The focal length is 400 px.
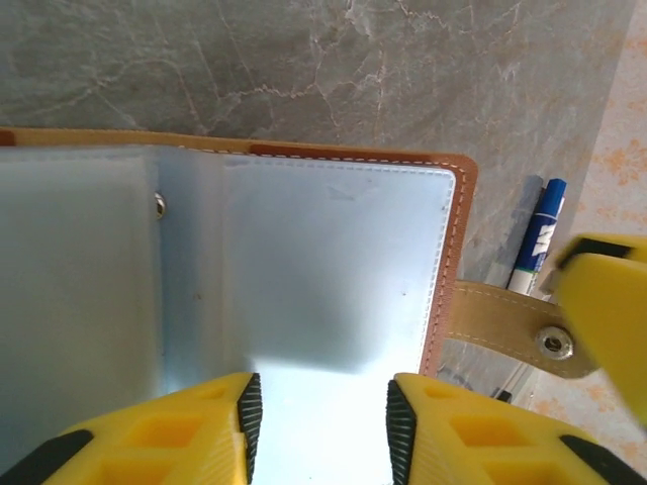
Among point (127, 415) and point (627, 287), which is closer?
point (127, 415)

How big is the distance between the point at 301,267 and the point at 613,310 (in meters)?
0.078

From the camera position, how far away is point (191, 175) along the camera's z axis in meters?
0.082

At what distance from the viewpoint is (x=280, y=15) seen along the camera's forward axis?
0.328ft

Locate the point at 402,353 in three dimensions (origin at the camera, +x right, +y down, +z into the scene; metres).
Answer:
(0.022, 0.029, 0.104)

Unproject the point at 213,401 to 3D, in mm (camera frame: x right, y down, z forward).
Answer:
(-20, 30, 74)

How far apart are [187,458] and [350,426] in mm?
62

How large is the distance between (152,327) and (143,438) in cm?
2.8

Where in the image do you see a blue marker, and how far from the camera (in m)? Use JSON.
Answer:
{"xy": [538, 234], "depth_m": 0.339}

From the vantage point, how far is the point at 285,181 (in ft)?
0.272

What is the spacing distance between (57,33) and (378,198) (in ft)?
0.219

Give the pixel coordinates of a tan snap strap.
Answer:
[505,323]

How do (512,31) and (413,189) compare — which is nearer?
(413,189)

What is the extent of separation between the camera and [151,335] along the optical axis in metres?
0.091

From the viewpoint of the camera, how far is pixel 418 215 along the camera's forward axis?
9.1 centimetres

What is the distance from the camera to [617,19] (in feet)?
1.265

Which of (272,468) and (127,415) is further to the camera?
(272,468)

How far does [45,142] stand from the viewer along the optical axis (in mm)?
70

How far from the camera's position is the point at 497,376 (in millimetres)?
431
